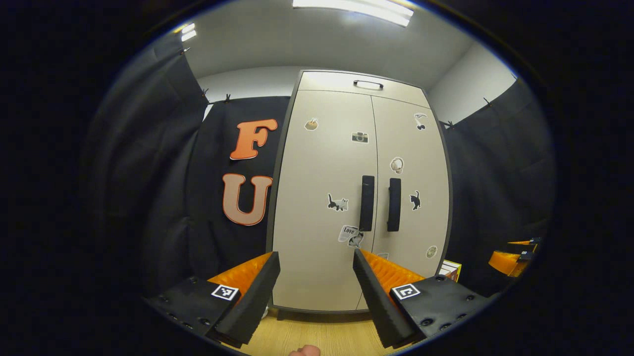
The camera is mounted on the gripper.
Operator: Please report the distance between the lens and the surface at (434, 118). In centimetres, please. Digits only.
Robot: 39.6
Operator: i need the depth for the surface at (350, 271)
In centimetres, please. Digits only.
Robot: 32.8
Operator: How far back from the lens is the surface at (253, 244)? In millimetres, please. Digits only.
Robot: 796
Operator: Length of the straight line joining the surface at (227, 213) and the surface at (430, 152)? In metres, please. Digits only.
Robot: 1.013
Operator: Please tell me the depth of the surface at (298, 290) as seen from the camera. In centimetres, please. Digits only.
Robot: 32.1
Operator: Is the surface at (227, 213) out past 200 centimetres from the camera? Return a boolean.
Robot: False
